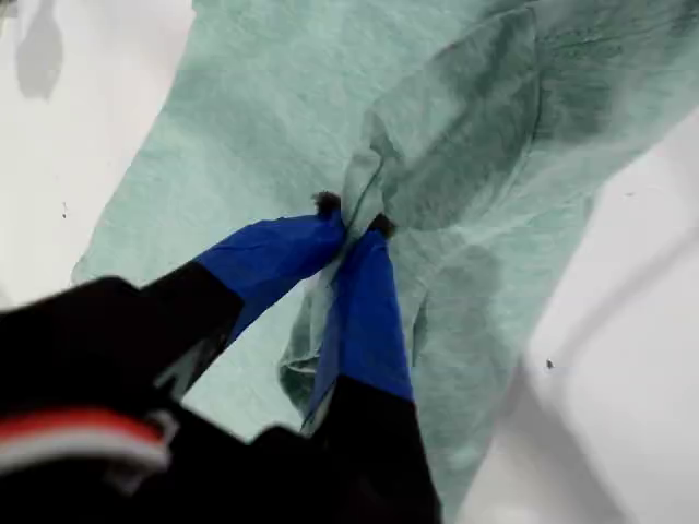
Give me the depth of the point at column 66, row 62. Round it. The depth is 31 centimetres.
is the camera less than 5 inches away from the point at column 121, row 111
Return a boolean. false
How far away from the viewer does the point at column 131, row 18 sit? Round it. It's roughly 28 centimetres from the lens.
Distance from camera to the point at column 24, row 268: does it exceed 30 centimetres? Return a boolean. true
